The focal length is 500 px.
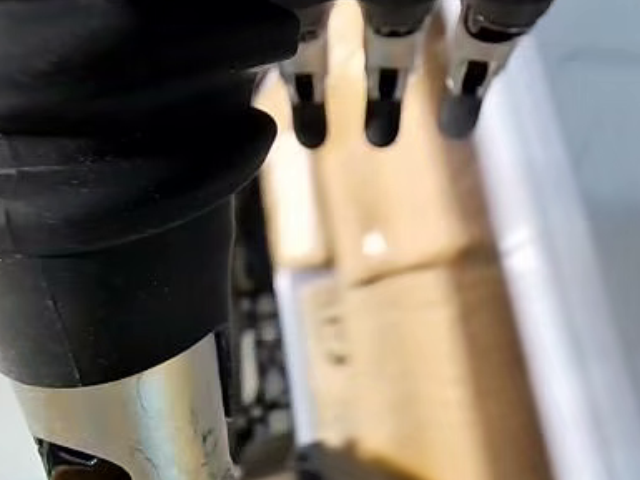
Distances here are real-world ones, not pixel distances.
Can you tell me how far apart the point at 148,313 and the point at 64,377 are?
0.017 m

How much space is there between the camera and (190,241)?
2.73 inches

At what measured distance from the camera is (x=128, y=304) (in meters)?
0.069

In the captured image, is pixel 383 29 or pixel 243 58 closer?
pixel 243 58

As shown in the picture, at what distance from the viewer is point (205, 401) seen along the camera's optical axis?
0.302 feet

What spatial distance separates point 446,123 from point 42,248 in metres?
0.148

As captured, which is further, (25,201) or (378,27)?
(378,27)

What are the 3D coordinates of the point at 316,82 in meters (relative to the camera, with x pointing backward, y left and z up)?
(-0.158, 0.001, 0.051)

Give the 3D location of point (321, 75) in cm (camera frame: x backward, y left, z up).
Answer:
(-15.6, -0.1, 5.2)

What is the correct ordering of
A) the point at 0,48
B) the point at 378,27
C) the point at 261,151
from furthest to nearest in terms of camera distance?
the point at 378,27
the point at 261,151
the point at 0,48

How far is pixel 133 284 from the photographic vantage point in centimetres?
6.7

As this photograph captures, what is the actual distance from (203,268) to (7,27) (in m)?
0.039

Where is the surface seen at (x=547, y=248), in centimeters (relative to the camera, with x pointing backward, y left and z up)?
(-40.0, -18.1, -0.6)

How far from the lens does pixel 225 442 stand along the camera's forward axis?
10.5 cm

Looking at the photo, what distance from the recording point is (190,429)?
3.67 inches

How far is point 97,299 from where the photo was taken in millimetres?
66

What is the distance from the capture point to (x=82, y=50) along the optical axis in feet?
0.152

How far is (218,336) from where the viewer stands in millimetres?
88

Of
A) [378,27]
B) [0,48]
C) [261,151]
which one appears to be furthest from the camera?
[378,27]

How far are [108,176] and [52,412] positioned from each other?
0.150ft

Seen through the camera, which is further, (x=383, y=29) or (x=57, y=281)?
(x=383, y=29)

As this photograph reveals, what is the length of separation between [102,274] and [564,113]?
0.437 metres
